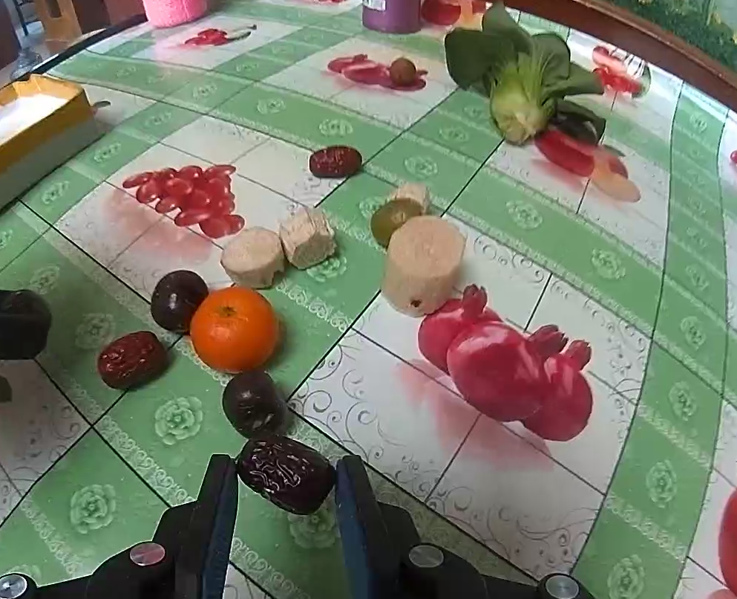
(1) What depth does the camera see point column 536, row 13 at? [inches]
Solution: 36.0in.
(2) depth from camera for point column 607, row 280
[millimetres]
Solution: 231mm.
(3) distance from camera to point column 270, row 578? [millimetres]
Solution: 132mm.
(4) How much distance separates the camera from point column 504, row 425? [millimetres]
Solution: 176mm.
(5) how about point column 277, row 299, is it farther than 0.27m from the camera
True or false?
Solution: False.
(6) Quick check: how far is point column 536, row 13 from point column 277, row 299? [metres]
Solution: 1.115m.
